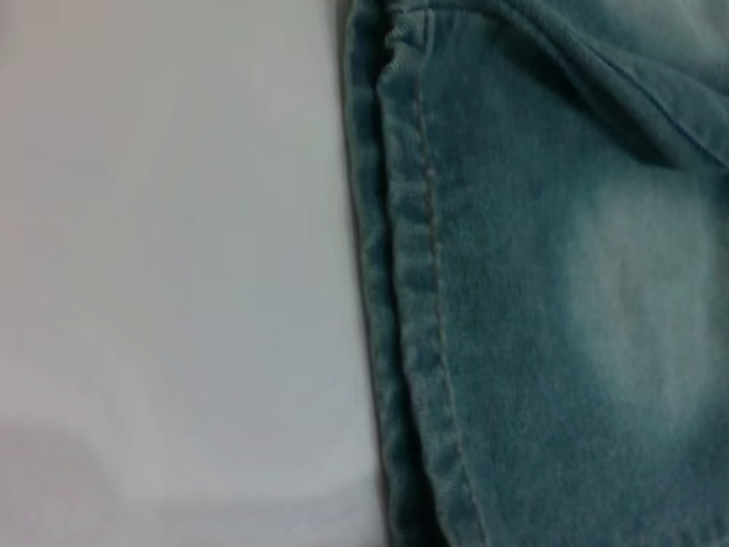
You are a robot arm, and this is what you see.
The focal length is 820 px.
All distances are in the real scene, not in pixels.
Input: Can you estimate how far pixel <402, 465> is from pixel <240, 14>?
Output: about 11.5 cm
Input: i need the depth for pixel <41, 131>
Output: about 14.9 cm
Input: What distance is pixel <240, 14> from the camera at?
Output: about 18.7 cm
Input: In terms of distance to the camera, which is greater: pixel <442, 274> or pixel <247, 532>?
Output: pixel <442, 274>
